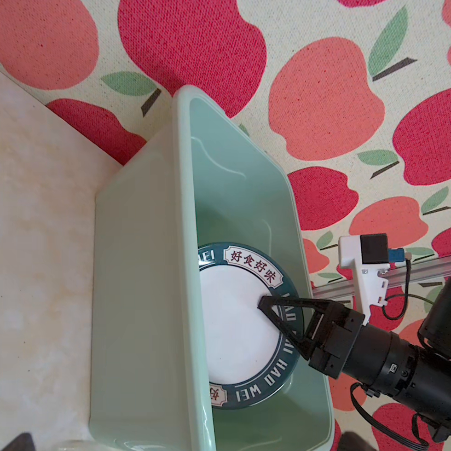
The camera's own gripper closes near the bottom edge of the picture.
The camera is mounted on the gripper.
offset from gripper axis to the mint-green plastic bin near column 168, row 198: 1.5 cm to the left, 1.3 cm up
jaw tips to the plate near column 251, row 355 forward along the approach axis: 22.2 cm
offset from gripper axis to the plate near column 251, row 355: 7.9 cm to the right, 16.0 cm down
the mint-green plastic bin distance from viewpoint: 29.6 cm
